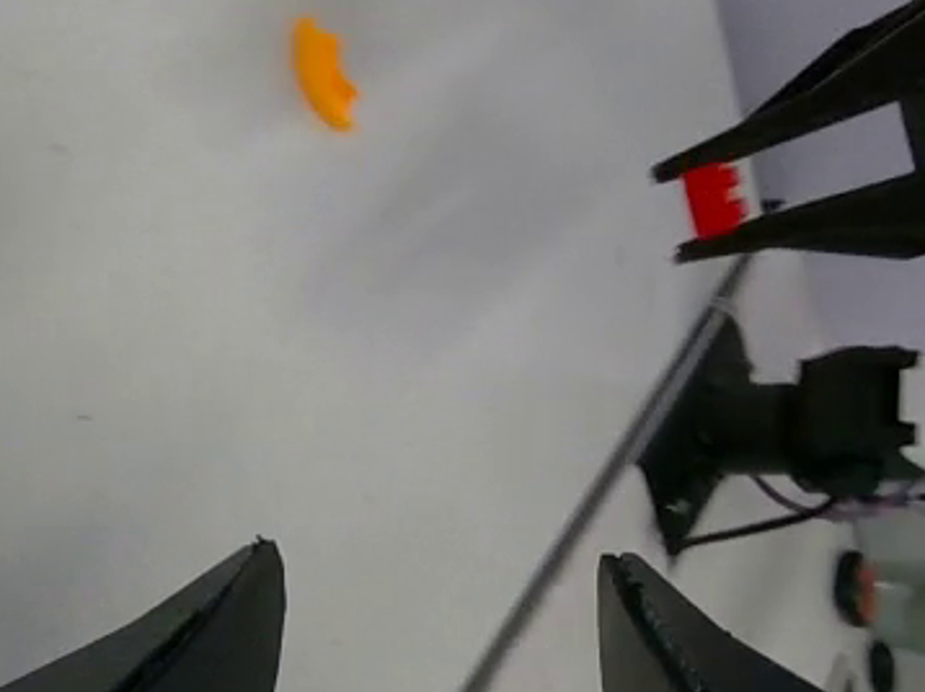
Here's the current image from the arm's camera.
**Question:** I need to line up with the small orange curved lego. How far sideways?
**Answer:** left 2.3 inches

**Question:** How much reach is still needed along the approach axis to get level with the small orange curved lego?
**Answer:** 11.0 inches

